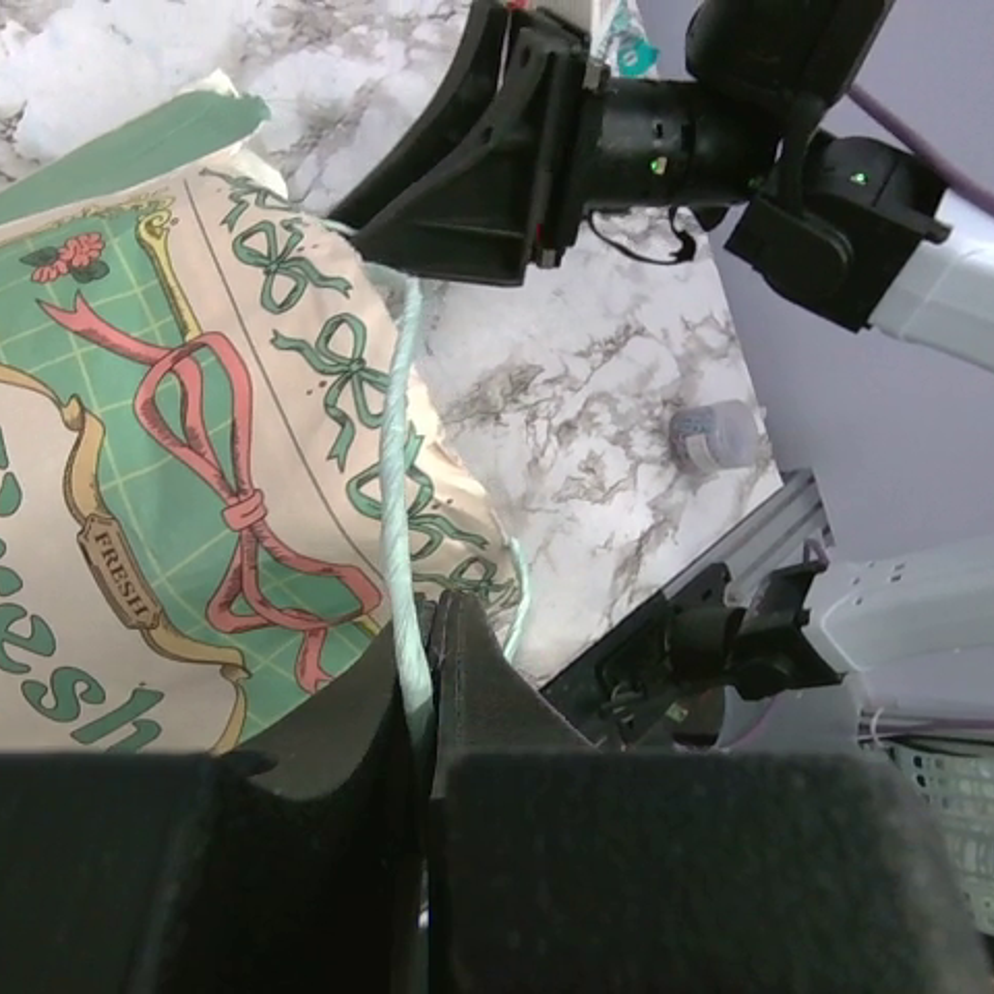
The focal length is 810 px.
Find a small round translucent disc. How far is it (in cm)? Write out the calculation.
Position in the image: (713, 435)
Edge pixels: (669, 446), (759, 432)
Apparent size = √((759 - 669)² + (446 - 432)²) = 91 px
Physical size ≈ 7.9 cm
Distance from the camera = focal length · physical size / apparent size = 810 · 7.9 / 91 = 70.3 cm
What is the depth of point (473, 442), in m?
0.558
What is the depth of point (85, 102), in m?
0.407
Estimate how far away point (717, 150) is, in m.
0.361
